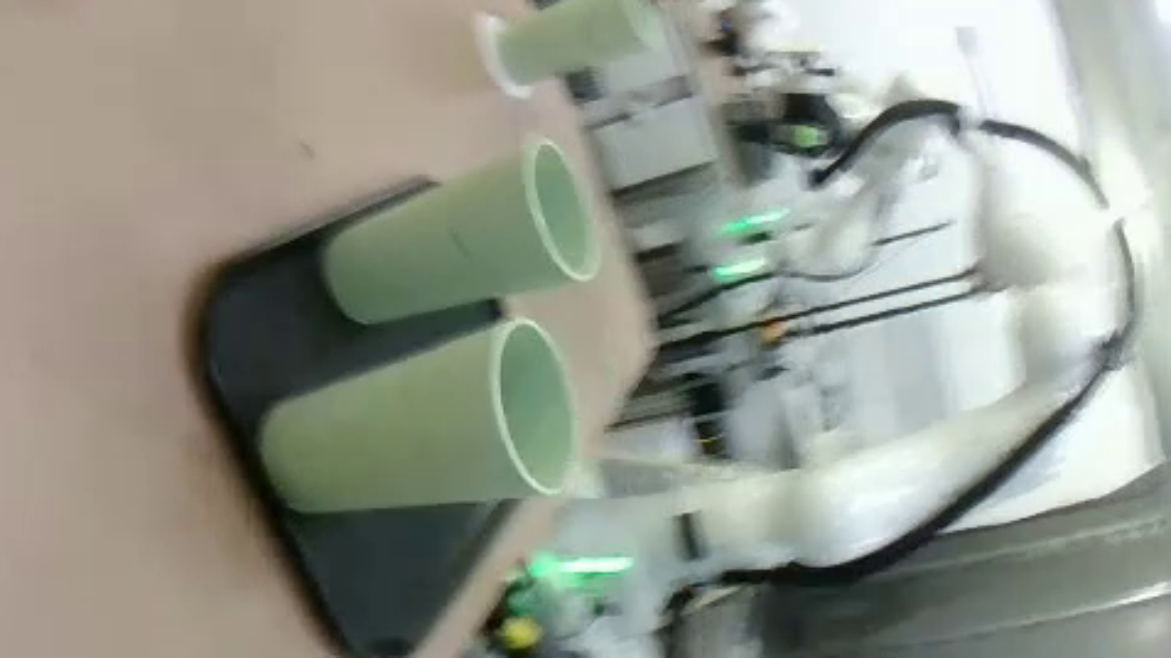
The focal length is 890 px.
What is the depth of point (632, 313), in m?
1.085
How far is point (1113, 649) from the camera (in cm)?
324.1
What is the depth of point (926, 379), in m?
2.694
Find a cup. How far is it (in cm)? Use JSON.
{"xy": [467, 421], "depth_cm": 39.6}
